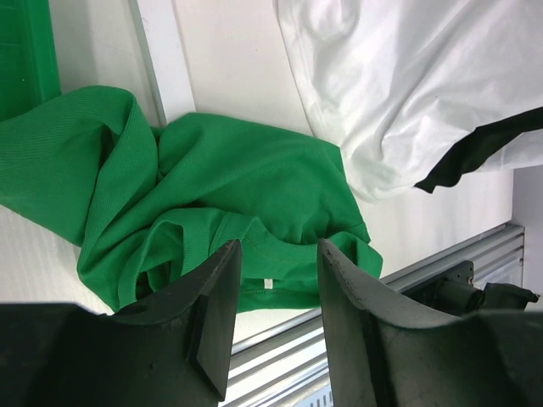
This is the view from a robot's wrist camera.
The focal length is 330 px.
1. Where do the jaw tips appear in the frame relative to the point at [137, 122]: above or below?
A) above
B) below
B
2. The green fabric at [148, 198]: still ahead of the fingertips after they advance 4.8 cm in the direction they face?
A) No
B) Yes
B
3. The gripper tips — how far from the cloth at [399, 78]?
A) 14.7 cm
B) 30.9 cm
B
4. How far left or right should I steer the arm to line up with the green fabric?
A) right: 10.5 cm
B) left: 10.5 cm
B
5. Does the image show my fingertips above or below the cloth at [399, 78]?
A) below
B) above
A
